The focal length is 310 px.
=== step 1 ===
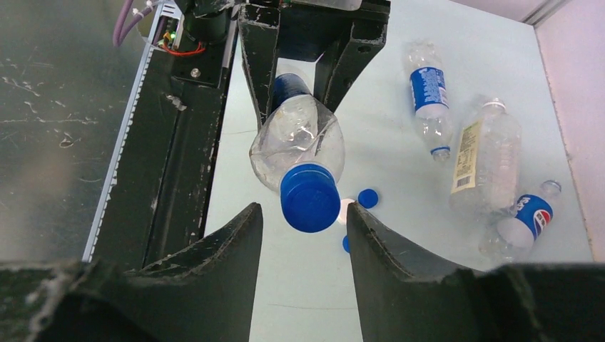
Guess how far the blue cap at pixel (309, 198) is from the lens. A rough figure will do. Around 15 cm.
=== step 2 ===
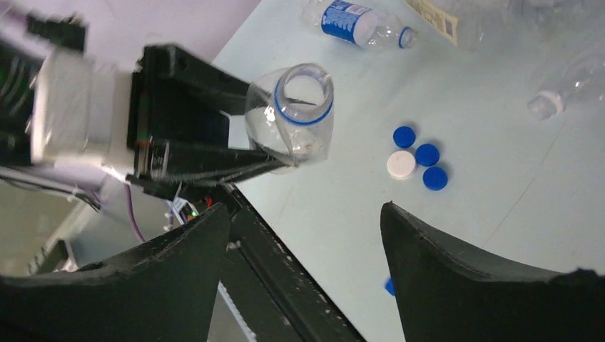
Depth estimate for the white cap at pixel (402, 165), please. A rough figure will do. Around 42 cm.
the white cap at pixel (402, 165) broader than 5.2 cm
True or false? False.
